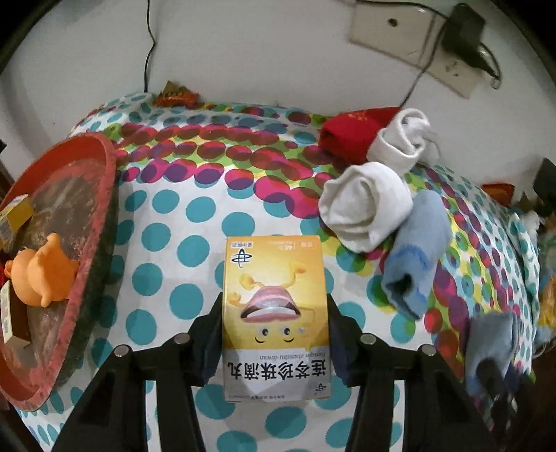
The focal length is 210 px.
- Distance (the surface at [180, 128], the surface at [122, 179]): 0.095 m
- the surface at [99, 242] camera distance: 0.102 m
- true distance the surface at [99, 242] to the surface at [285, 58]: 0.268 m
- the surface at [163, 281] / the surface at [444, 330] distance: 0.227 m
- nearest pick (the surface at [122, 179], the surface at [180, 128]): the surface at [122, 179]
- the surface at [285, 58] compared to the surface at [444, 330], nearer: the surface at [444, 330]
